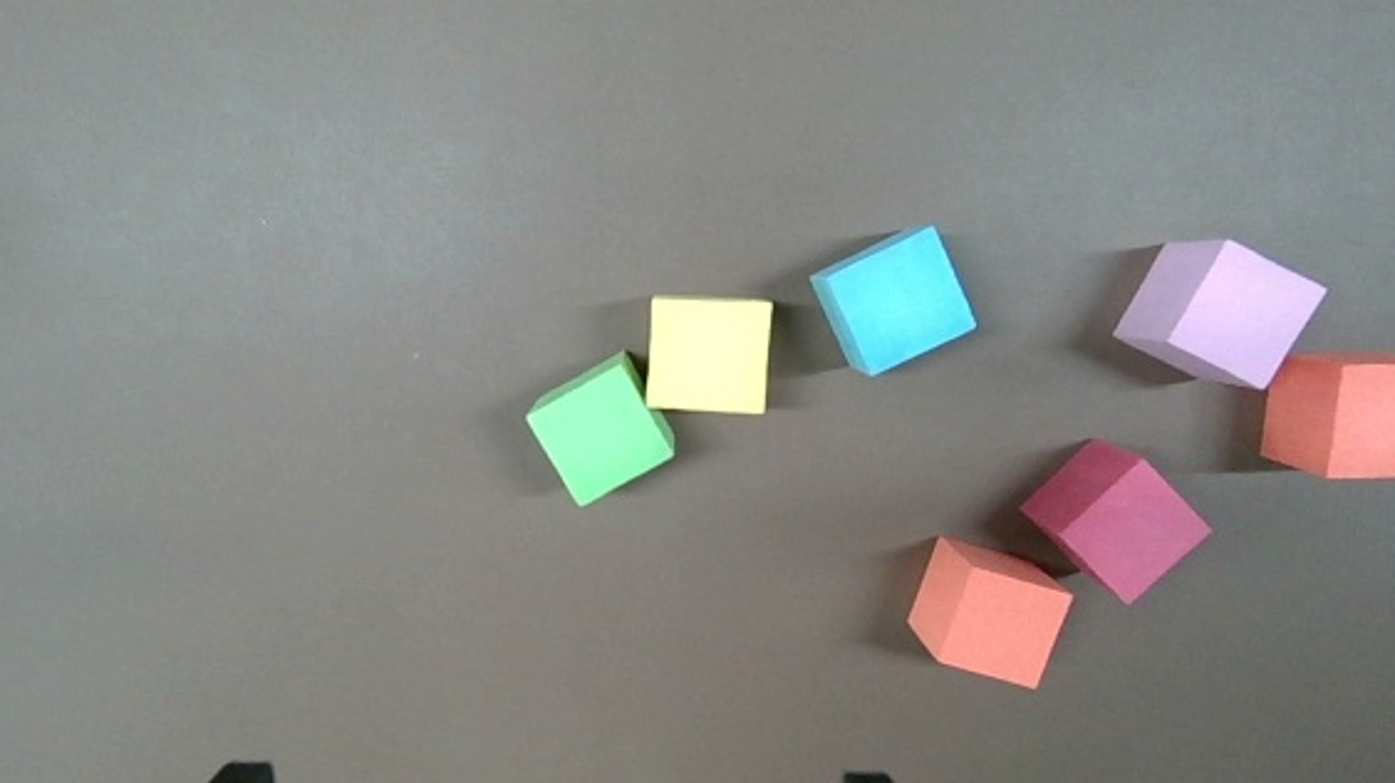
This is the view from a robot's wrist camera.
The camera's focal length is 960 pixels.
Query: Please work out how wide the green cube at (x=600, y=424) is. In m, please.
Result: That'd be about 0.060 metres.
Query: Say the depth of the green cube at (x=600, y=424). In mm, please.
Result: Looks like 526 millimetres.
